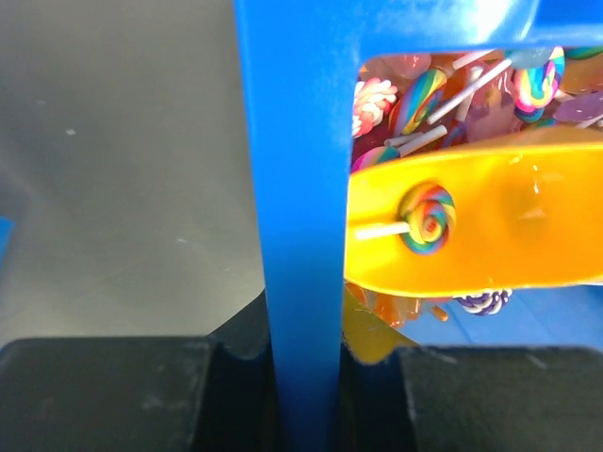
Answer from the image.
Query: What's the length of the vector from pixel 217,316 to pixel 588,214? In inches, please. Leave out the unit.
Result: 7.2
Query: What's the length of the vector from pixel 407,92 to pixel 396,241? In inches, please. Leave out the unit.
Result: 2.2
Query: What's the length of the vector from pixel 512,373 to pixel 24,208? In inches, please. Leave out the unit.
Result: 7.8
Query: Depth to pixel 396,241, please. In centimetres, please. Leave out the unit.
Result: 14.5
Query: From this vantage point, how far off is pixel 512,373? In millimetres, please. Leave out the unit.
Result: 30
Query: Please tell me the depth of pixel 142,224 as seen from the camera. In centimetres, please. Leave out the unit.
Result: 17.9
